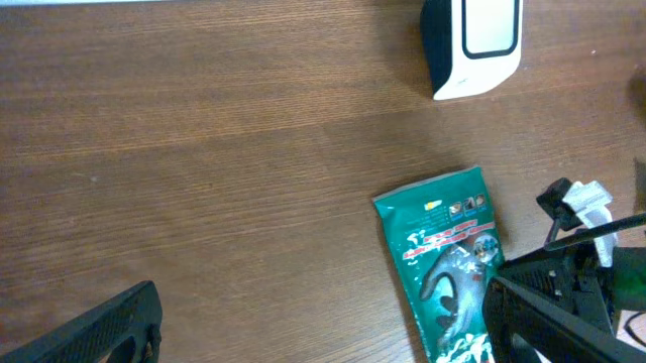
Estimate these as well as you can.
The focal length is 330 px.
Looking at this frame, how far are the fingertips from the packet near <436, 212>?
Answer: 30.3 cm
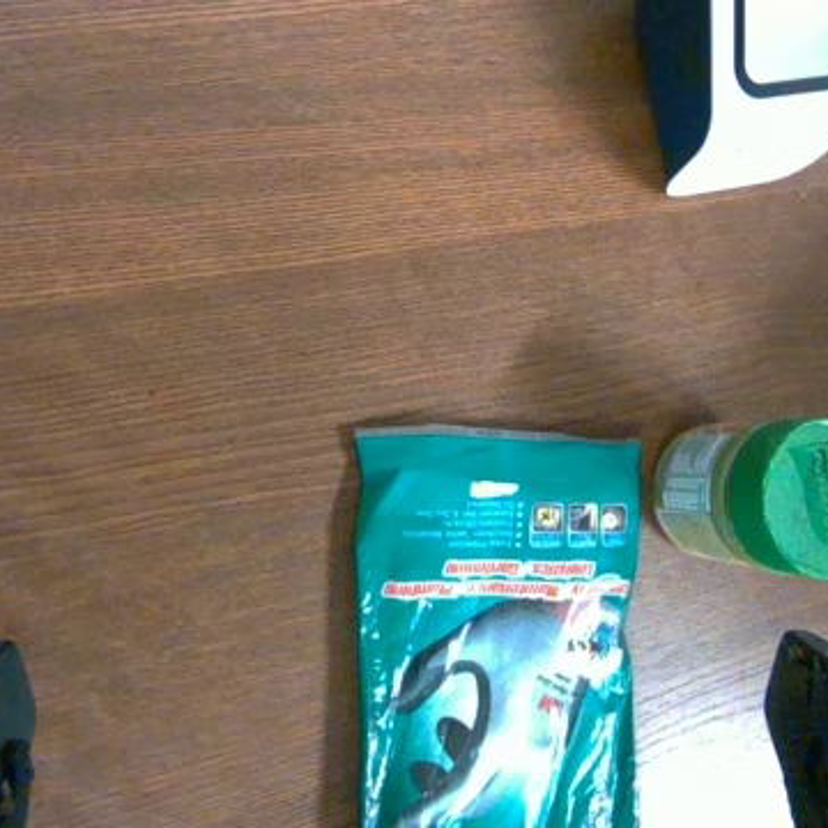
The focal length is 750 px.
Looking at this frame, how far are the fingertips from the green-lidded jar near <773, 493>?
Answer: 25.3 cm
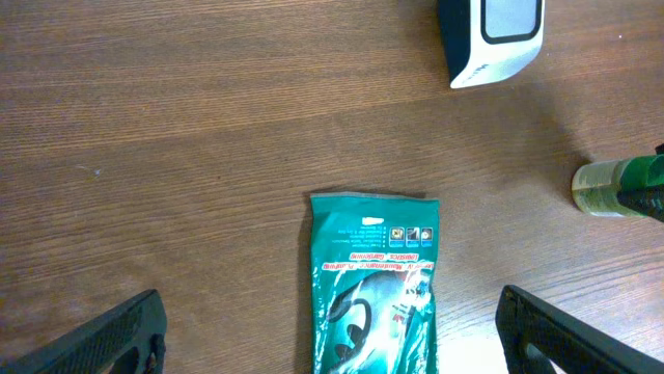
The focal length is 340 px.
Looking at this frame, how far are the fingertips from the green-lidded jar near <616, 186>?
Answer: 41.3 cm
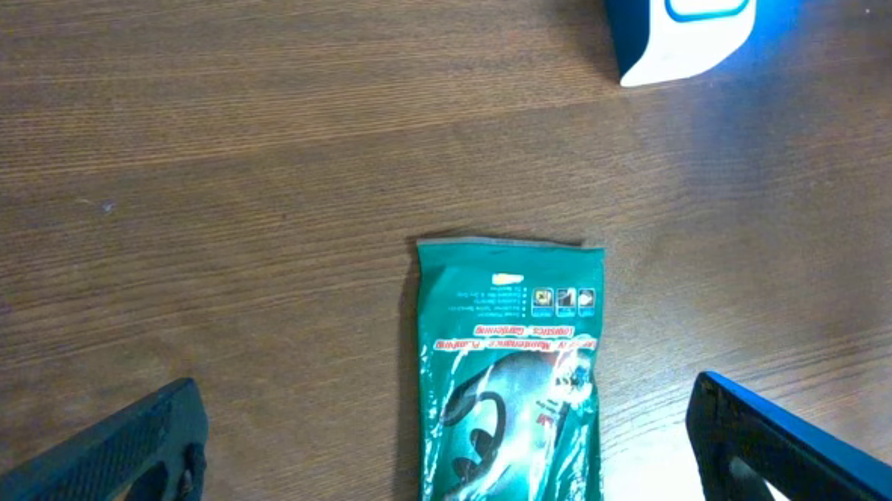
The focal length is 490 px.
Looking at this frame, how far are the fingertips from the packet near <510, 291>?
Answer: 24.9 cm
